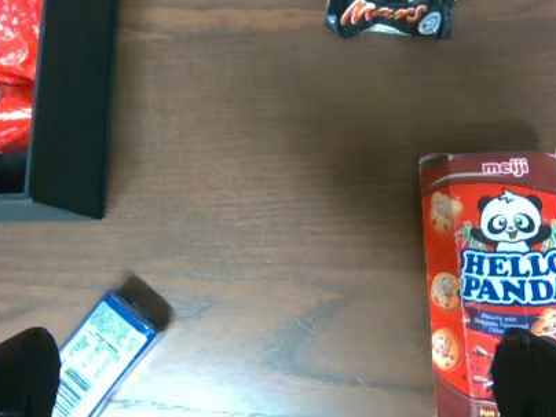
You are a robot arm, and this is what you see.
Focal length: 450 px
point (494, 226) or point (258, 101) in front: Point (494, 226)
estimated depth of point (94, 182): 27.4 cm
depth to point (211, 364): 27.0 cm
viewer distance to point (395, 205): 28.0 cm
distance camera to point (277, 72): 29.9 cm
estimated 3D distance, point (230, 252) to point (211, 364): 6.8 cm
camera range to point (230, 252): 28.0 cm
